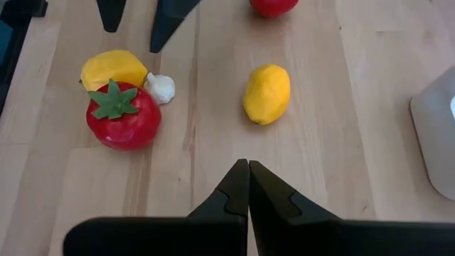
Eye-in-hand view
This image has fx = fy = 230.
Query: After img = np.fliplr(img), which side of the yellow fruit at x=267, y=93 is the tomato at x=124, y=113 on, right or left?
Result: Right.
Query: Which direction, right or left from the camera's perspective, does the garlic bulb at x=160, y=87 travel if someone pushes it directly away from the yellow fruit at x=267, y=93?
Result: Left.
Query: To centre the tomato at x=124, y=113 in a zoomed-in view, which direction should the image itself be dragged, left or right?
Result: Right.
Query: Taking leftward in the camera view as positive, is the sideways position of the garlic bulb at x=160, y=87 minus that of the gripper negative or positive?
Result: Positive.
